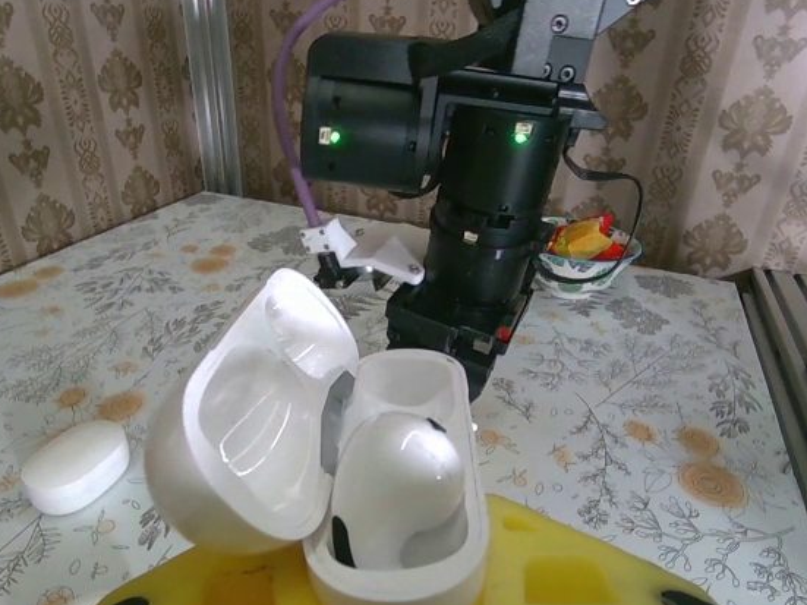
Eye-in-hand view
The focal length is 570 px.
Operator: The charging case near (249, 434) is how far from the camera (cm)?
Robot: 7.1cm
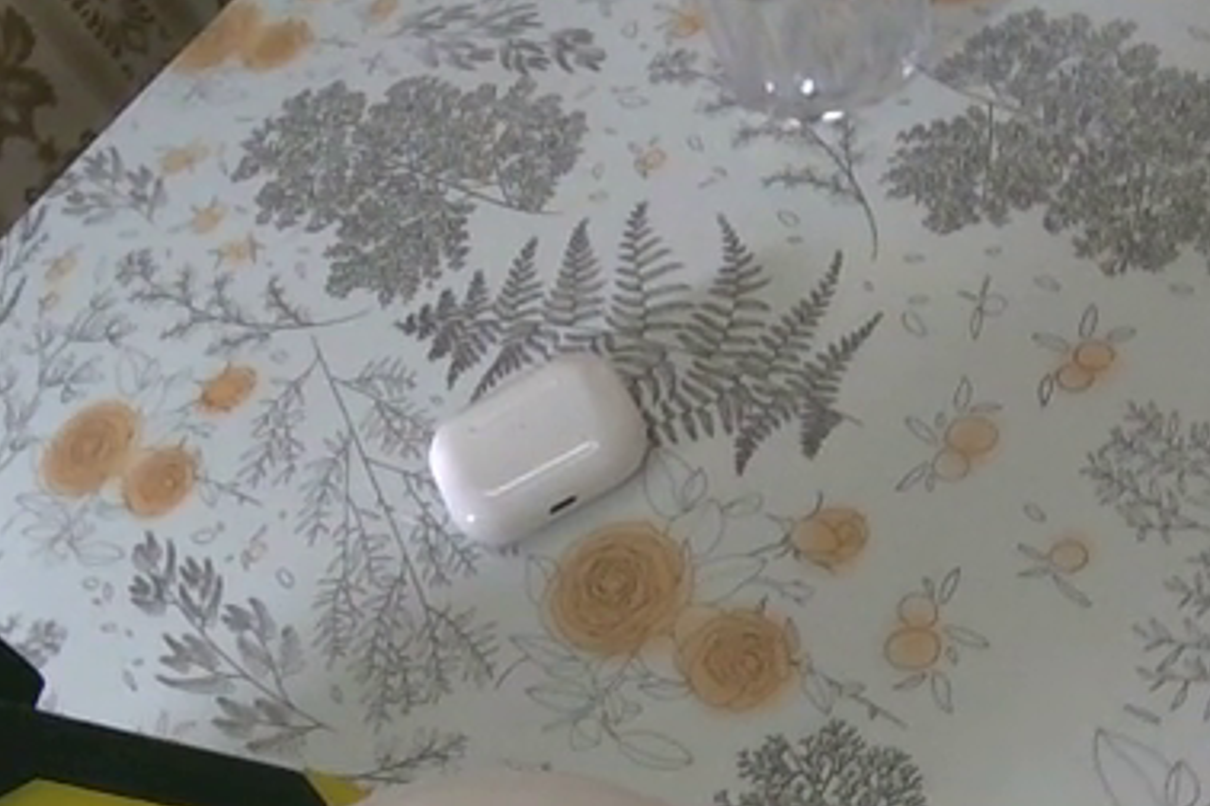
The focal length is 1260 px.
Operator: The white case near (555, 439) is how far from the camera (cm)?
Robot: 33.8cm
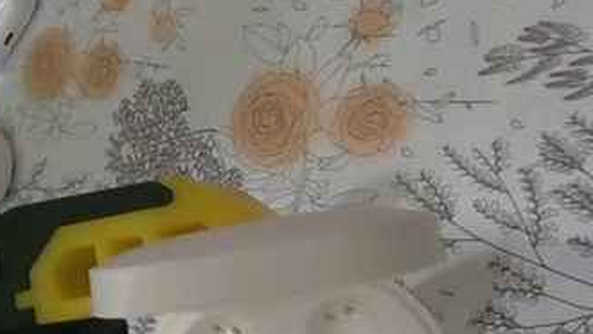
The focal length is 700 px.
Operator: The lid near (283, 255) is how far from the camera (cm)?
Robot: 10.3cm
